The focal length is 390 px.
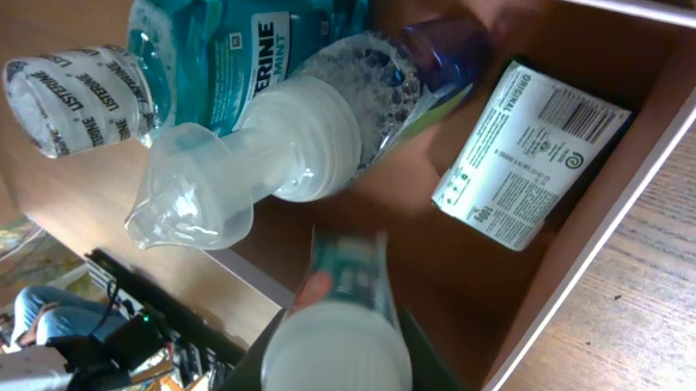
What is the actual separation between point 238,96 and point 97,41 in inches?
13.51

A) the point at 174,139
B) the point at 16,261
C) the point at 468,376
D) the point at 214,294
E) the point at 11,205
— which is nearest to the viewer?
the point at 174,139

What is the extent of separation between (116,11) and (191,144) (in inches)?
13.80

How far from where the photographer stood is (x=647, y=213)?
0.195m

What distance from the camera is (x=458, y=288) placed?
0.270m

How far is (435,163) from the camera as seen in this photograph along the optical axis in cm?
24.2

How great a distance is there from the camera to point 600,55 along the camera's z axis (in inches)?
6.96

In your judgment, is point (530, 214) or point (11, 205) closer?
point (530, 214)

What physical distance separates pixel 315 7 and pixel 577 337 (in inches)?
9.55

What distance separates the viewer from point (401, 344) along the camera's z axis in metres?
0.068

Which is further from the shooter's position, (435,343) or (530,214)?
(435,343)

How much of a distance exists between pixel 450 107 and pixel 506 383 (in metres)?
0.214

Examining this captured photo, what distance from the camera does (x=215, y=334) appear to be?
516 mm

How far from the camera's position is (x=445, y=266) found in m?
0.269

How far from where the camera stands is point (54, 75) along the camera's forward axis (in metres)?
0.113

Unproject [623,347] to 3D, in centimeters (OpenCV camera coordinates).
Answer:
(15.8, 8.7, 23.0)

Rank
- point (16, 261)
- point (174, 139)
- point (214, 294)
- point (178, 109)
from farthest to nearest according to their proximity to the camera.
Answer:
point (16, 261), point (214, 294), point (178, 109), point (174, 139)

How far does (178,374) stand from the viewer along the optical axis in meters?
0.561

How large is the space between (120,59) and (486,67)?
16.6cm

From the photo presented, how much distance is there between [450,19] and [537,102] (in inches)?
2.32

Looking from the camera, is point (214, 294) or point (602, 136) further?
point (214, 294)

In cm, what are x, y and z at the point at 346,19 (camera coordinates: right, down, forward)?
(-0.1, -9.3, 20.2)

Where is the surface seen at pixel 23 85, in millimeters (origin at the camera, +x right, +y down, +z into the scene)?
(-98, -33, 111)
